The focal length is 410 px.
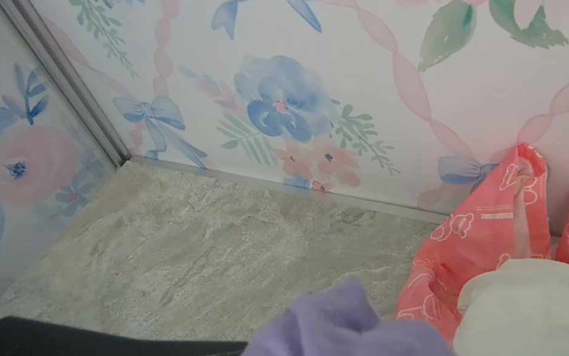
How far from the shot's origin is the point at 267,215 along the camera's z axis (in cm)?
65.3

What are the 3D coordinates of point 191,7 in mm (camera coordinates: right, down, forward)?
(-110, -202, 558)

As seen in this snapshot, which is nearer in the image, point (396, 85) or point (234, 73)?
point (396, 85)

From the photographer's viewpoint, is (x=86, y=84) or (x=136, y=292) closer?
(x=136, y=292)

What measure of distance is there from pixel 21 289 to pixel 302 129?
0.47 metres

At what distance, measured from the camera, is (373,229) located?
57.9cm

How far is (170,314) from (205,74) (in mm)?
317

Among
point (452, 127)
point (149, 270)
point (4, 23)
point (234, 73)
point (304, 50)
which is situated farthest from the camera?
point (4, 23)

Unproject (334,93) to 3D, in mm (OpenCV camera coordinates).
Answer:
(69, -104, 539)

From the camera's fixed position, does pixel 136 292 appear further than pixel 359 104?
Yes

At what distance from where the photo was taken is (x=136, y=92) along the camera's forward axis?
73.0 cm

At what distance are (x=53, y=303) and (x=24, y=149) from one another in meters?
0.25

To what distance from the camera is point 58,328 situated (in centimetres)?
13.9

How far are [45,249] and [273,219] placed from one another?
1.194ft

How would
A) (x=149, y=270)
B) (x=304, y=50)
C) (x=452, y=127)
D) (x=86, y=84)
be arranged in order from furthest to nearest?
1. (x=86, y=84)
2. (x=149, y=270)
3. (x=304, y=50)
4. (x=452, y=127)

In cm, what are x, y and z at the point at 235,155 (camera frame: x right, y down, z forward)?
(-7.6, -3.4, 72.7)

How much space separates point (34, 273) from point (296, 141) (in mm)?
435

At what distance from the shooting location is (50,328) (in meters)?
0.14

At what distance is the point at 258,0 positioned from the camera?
1.655 feet

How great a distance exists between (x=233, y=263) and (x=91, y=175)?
15.53 inches

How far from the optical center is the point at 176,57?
2.072 feet

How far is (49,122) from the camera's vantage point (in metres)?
0.78

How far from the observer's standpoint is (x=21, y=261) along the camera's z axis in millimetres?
771
